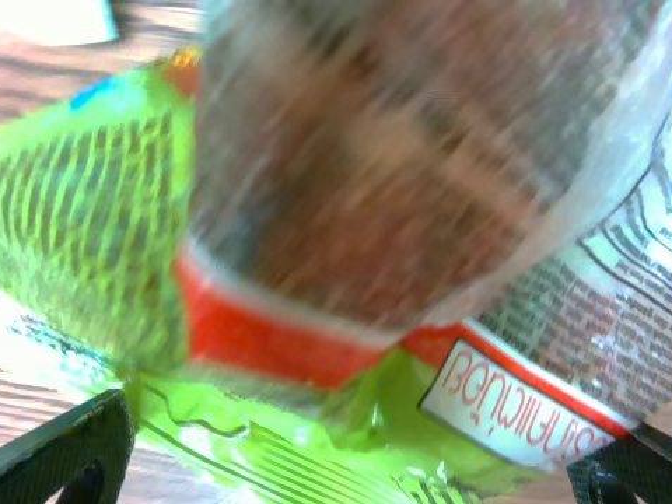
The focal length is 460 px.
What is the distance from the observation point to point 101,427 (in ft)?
0.28

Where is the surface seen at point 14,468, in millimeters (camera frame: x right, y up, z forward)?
(-46, -31, 65)

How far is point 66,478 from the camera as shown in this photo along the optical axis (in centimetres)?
7.6

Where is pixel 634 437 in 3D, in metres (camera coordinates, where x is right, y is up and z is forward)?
(0.048, -0.030, 0.071)

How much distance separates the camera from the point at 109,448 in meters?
0.09

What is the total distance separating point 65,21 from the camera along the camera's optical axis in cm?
8.7

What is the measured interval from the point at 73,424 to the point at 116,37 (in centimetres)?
7.2

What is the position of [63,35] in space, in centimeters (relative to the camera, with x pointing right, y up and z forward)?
(-5.3, 4.2, 8.8)

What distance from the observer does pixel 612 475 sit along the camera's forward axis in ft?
0.25

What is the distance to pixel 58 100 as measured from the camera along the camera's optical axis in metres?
0.09

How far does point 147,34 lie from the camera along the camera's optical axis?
87mm

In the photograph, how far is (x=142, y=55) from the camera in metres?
0.09

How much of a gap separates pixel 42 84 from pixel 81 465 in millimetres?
74

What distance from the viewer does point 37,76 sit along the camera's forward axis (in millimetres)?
92
